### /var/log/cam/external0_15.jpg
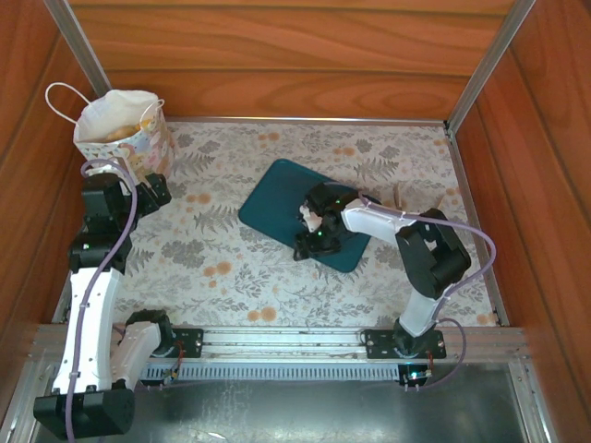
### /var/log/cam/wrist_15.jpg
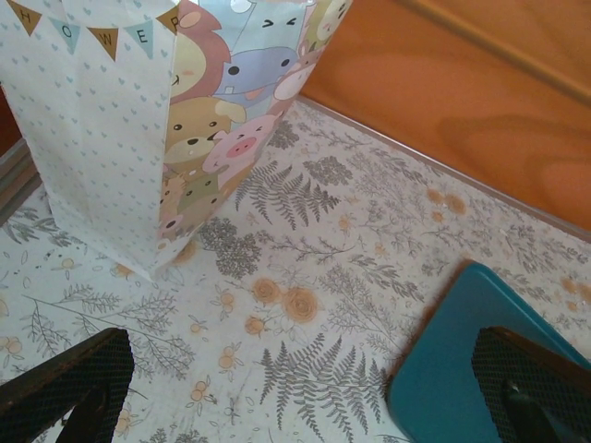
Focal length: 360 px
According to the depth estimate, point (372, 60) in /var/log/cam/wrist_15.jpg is 0.534 m from the camera.
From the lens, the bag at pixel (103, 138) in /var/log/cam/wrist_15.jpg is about 0.217 m away.
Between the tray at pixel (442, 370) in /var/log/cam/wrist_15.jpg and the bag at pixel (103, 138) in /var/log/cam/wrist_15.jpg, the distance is 0.406 m.
